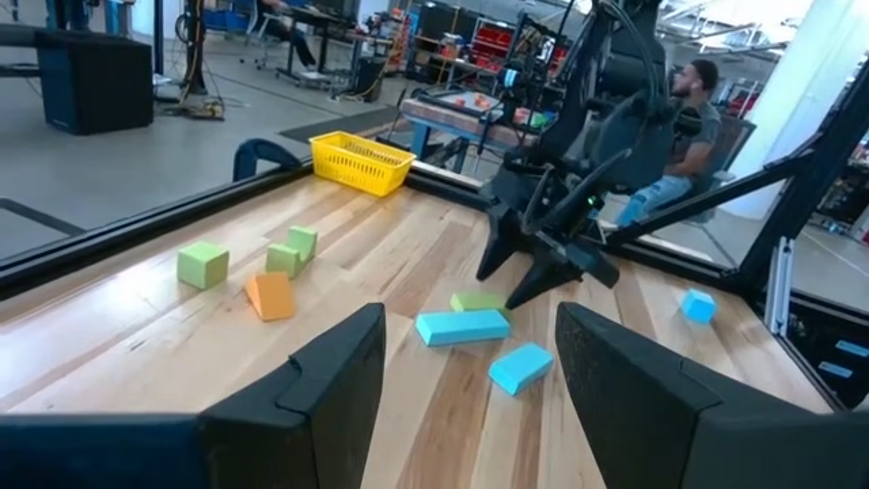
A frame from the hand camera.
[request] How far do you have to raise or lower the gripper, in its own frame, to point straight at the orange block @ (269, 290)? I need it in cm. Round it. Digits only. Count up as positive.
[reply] -11
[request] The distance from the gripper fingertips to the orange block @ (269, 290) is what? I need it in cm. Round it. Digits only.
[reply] 31
